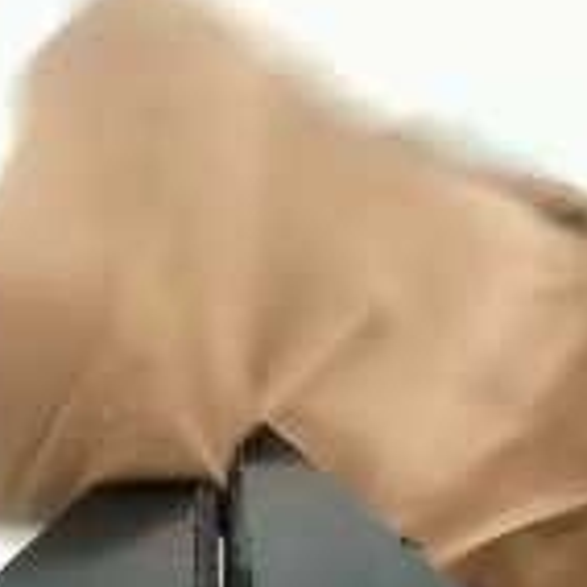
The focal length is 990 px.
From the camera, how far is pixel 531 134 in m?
0.444

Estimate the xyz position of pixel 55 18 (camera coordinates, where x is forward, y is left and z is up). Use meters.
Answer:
(0.286, 0.069, 0.080)

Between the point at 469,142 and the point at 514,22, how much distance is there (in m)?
0.053

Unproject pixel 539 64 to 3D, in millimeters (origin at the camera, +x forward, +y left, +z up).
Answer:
(434, -106, 99)

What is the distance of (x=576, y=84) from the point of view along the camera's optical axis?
45.4cm

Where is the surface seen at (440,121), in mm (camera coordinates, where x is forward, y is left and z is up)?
(404, -59, 69)

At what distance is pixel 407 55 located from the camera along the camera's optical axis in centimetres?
38.3

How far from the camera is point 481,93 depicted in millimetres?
415

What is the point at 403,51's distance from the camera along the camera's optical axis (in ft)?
1.251

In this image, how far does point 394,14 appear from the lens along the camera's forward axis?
373 mm

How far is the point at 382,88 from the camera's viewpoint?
380 mm

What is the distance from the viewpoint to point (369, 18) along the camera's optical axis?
36.6 cm

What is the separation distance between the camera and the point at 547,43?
0.434 meters
